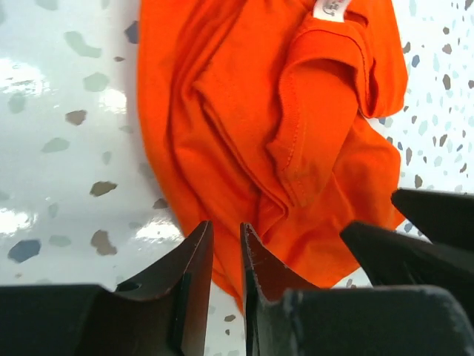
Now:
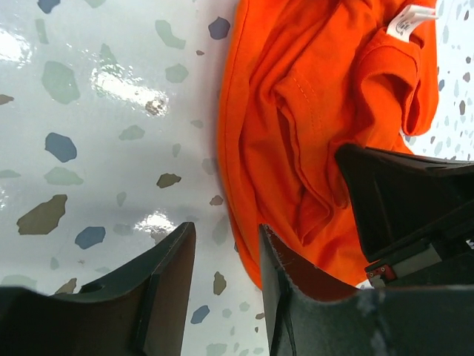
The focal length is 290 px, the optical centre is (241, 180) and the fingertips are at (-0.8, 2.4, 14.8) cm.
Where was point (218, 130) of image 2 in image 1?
[142, 134]
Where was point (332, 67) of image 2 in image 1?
[253, 57]
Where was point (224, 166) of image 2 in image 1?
[153, 169]
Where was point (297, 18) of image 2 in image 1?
[217, 11]
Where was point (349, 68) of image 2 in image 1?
[276, 56]
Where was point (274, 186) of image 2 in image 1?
[218, 185]
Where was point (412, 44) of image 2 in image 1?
[349, 24]
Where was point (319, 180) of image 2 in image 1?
[266, 175]
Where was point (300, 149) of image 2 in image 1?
[235, 145]
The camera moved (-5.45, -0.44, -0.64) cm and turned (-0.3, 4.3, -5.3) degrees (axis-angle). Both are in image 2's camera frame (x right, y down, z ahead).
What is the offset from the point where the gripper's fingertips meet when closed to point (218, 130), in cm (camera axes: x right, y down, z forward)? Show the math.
In image 1: (142, 134)
Lens distortion: small
Corrected for the turn = (142, 134) rotated by (0.3, -4.3, 5.3) degrees = (122, 121)
Shift in x = 122 − 218 = -96 px
Pixels from centre = 122 − 241 = -119 px
Depth = (focal length × move right − pixels from centre × move ahead) / shift = (290 × (-5.45) − (-119) × (-0.64)) / (-96) = (-1580.5 − 76.16) / (-96) = -1656.66 / (-96) = 17.3 cm
Right of the camera = (x − centre x) × depth / focal length = (218 − 241) × 17.3 / 290 = -1.4 cm
Down from the camera = (y − centre y) × depth / focal length = (130 − 180) × 17.3 / 290 = -3.0 cm
Offset = (right, down, depth) − fingertips = (-1.4, -3.0, 17.3) − (-0.8, 2.4, 14.8) = (-0.6, -5.4, 2.5) cm
Is that point where the fingertips would close? no
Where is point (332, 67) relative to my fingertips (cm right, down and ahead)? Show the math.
In image 1: (253, 57)
Lens distortion: small
Corrected for the turn = (253, 57) rotated by (0.3, -4.3, 5.3) degrees = (243, 56)
Shift in x = 243 − 332 = -89 px
Pixels from centre = 243 − 241 = 2 px
Depth = (focal length × move right − pixels from centre × move ahead) / shift = (290 × (-5.45) − 2 × (-0.64)) / (-89) = (-1580.5 − (-1.28)) / (-89) = -1579.22 / (-89) = 17.7 cm
Right of the camera = (x − centre x) × depth / focal length = (332 − 241) × 17.7 / 290 = 5.6 cm
Down from the camera = (y − centre y) × depth / focal length = (67 − 180) × 17.7 / 290 = -6.9 cm
Offset = (right, down, depth) − fingertips = (5.6, -6.9, 17.7) − (-0.8, 2.4, 14.8) = (6.4, -9.3, 2.9) cm
Is that point where the fingertips would close? no
